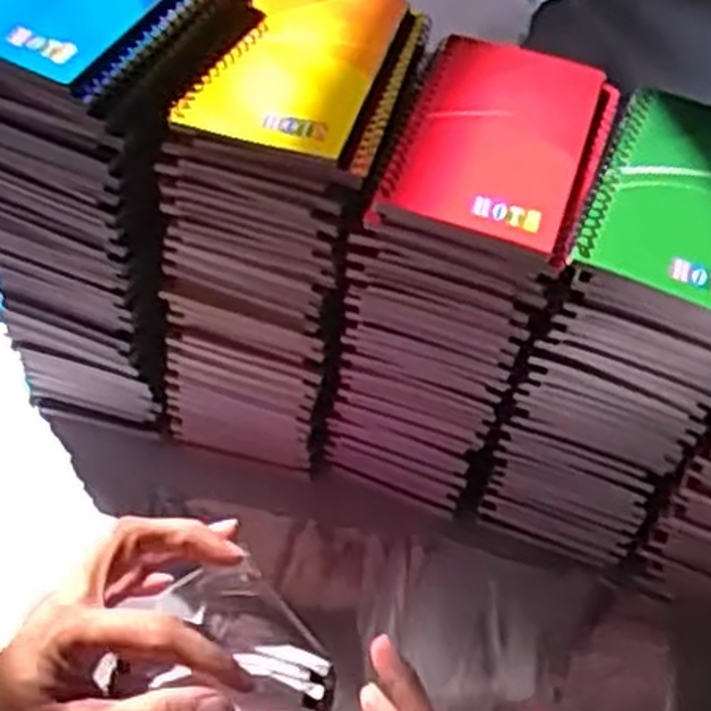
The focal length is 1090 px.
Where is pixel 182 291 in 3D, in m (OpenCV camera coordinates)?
(-0.090, -0.033, 0.571)

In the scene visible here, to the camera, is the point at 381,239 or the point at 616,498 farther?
the point at 616,498

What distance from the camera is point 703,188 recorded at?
19.70 inches

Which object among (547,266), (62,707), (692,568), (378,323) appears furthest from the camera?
(692,568)

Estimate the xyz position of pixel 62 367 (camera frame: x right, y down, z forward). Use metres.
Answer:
(-0.171, 0.007, 0.640)

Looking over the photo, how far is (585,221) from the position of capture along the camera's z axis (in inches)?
18.97

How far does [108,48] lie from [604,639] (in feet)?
1.45

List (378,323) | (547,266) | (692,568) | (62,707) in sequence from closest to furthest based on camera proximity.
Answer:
(62,707) < (547,266) < (378,323) < (692,568)

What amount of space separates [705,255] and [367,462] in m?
0.25

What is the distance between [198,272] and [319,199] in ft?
0.30

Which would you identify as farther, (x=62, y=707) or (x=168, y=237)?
(x=168, y=237)

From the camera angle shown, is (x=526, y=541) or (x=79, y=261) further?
(x=526, y=541)

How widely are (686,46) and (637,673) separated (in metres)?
0.55

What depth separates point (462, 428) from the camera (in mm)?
593

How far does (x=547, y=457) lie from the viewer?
0.59 metres

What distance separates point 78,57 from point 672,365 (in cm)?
29.4

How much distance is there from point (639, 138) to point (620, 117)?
0.02m

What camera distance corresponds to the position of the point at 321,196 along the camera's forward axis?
0.50 m

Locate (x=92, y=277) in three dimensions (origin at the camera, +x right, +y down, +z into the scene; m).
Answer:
(-0.137, -0.040, 0.575)

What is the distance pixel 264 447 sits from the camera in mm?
643

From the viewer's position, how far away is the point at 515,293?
1.614 feet

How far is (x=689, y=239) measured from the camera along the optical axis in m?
0.48

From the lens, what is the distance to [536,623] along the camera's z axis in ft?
2.20
